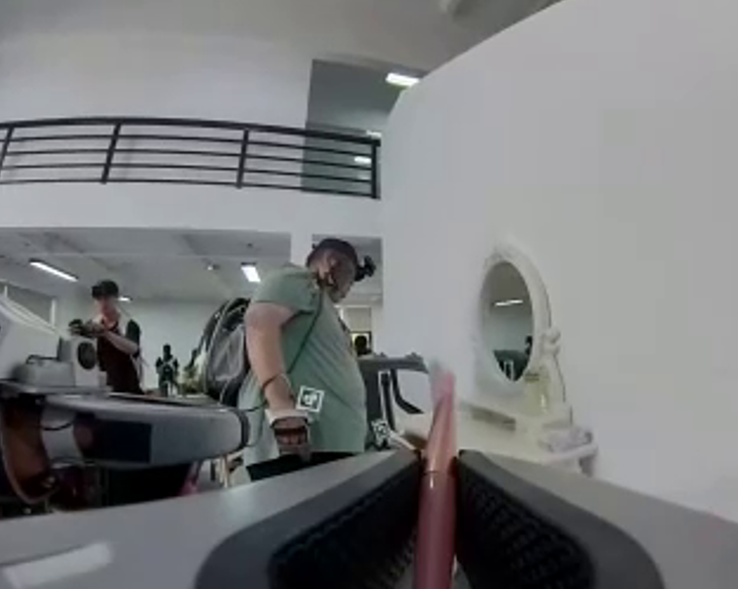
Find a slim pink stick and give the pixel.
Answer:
[436,526]

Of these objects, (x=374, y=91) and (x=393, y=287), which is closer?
(x=393, y=287)

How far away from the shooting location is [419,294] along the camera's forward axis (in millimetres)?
2639

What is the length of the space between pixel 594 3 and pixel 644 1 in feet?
0.84

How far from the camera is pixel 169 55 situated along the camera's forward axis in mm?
3702

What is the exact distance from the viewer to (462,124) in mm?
2031

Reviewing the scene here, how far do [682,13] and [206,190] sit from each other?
383.1 cm

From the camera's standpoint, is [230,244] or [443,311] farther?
[230,244]

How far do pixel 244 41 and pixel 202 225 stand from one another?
2481 mm

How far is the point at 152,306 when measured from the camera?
6.55m

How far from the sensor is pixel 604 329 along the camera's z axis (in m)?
1.01

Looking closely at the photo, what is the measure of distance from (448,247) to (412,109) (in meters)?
1.50

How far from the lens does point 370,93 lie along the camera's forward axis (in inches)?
188.53

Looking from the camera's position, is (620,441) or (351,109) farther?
(351,109)

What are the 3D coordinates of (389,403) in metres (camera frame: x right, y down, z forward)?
(0.102, 0.616, 1.985)

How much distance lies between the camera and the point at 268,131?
3.77 meters

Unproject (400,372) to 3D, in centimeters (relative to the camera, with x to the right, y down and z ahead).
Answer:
(18.4, 47.2, 213.1)

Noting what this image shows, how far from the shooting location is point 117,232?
3404 mm
